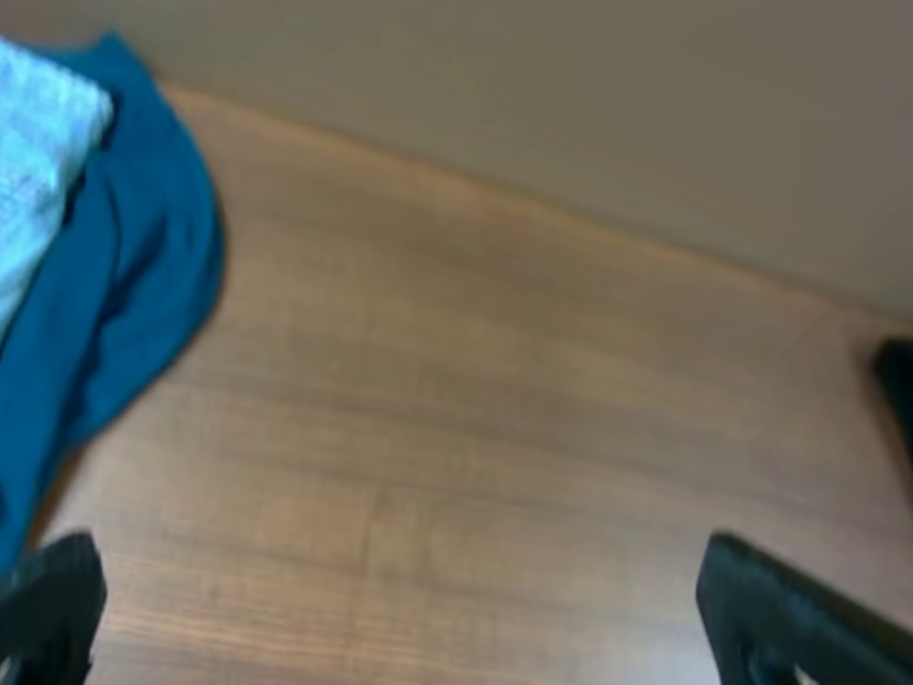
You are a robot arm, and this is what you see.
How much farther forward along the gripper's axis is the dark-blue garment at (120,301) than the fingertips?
264mm
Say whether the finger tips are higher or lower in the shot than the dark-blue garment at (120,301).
lower
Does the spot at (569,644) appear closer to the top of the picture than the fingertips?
no
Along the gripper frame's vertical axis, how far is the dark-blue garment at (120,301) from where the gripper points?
down by 65mm
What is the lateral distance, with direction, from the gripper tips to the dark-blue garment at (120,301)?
left by 168mm
